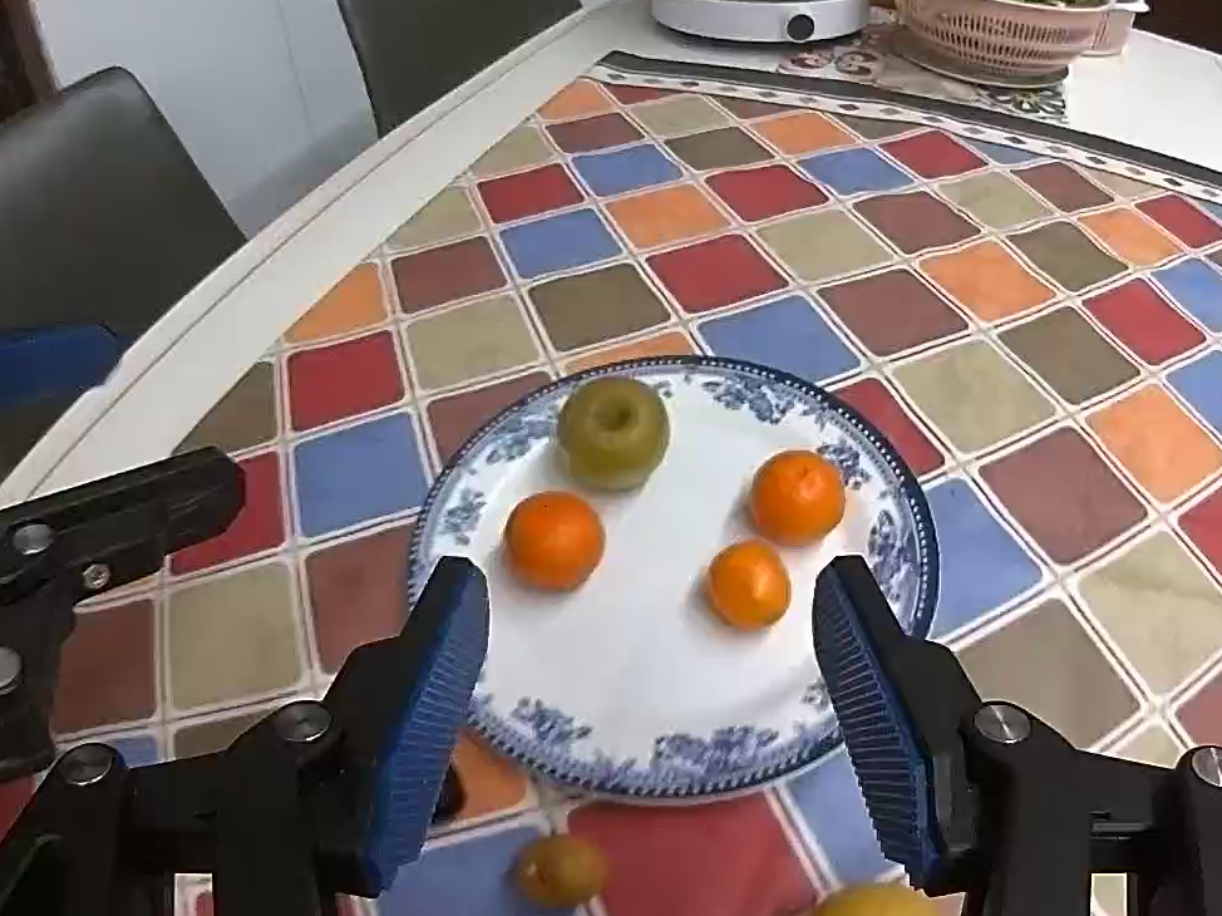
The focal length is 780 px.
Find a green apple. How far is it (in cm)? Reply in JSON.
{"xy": [615, 432], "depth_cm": 31.6}
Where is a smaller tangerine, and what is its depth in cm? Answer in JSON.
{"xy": [749, 582], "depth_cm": 27.4}
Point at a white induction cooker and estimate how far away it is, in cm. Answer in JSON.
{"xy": [759, 5], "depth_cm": 69.2}
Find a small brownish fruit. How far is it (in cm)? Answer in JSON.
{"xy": [561, 867], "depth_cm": 20.2}
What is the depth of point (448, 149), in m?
0.612
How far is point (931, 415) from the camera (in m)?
0.366
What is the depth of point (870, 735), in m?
0.083
